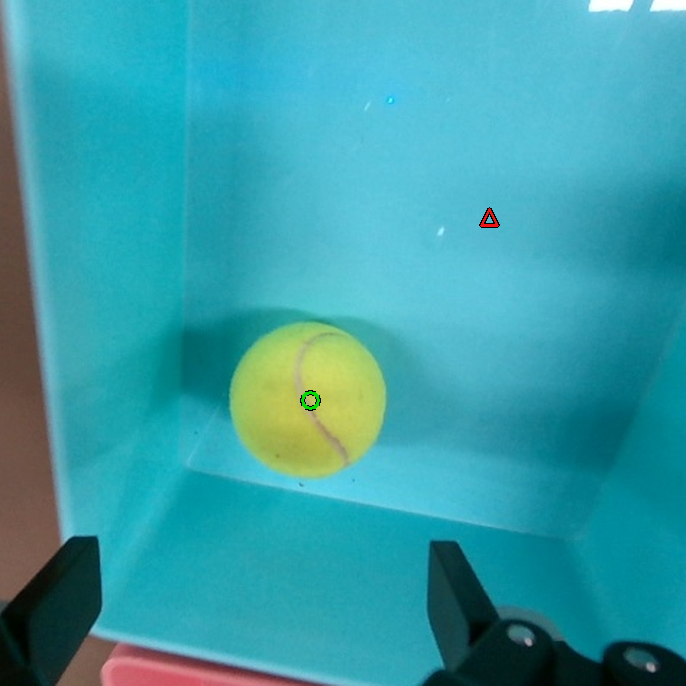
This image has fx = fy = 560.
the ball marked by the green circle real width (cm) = 6.0
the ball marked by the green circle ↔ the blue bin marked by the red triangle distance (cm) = 10.2
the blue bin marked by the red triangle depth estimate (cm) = 22.2
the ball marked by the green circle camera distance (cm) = 20.4
